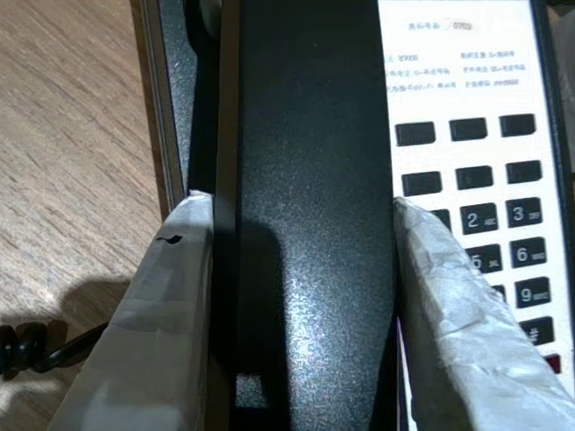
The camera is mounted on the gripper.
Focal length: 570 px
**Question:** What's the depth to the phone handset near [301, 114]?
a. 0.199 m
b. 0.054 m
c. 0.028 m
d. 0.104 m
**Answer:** d

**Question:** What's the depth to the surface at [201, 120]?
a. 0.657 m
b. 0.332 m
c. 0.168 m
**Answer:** c

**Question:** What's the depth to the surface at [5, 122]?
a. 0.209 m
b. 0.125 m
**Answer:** a

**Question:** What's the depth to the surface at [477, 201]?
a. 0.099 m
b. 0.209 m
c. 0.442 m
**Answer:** b

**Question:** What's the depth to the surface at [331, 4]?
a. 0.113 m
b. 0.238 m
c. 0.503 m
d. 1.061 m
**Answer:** a

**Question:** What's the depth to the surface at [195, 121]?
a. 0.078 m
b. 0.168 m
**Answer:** b

